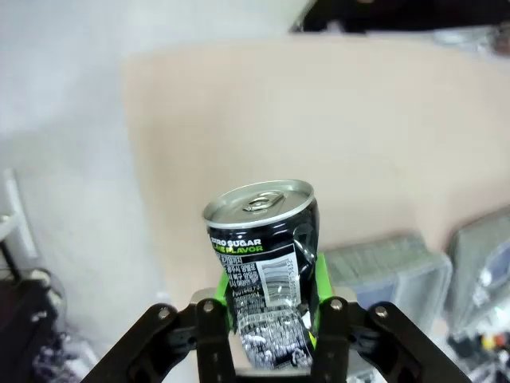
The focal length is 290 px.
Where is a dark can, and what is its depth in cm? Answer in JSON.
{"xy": [263, 225], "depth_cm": 11.0}
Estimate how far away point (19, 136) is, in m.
1.003
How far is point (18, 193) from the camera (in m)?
1.085
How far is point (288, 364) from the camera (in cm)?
12.1
